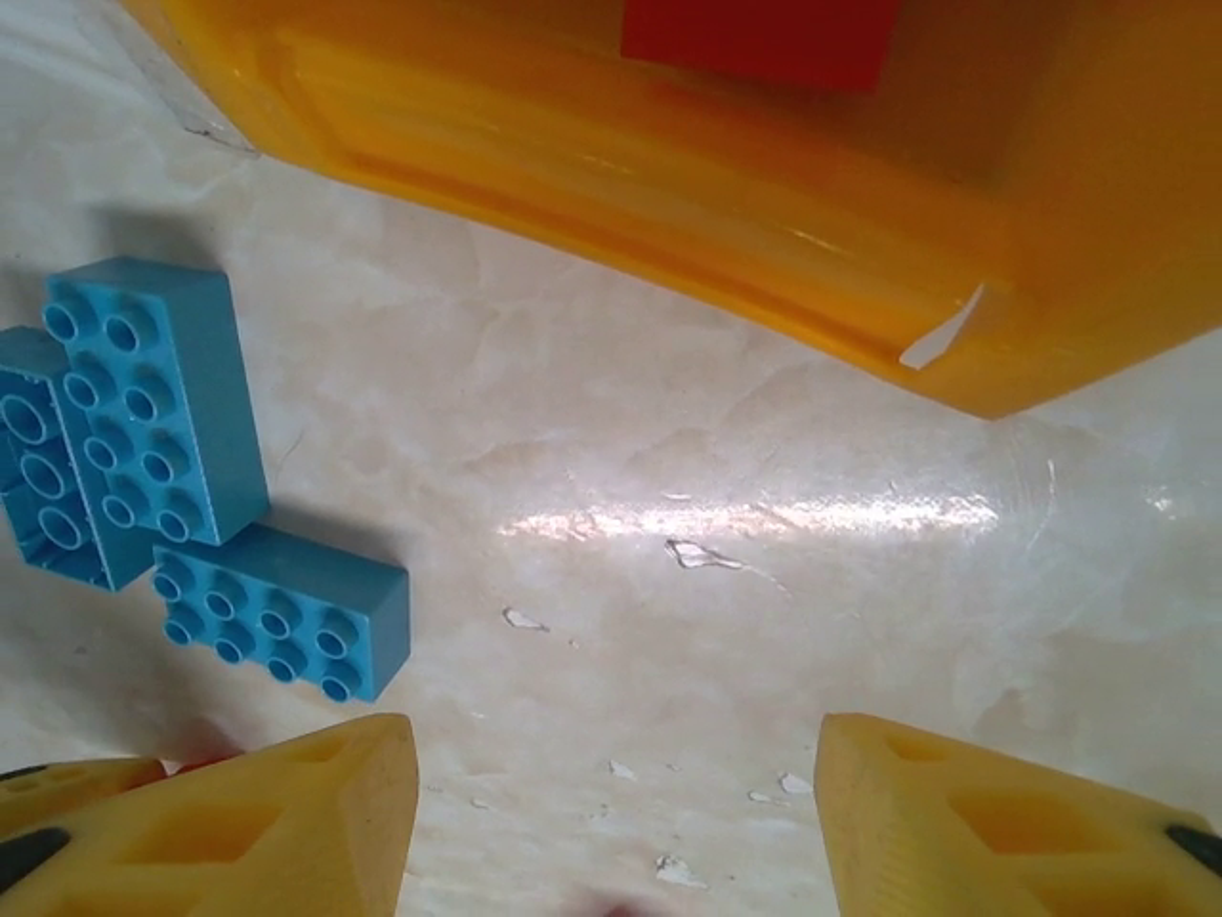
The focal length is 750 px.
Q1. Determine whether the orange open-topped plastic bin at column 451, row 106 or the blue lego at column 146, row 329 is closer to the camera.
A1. I'd say the orange open-topped plastic bin.

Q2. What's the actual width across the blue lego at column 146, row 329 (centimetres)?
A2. About 3.6 cm, judging by the image.

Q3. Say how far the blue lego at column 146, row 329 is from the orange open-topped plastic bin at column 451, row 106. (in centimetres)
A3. It comes to 10.1 cm.

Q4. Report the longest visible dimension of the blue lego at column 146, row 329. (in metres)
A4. It's 0.068 m long.

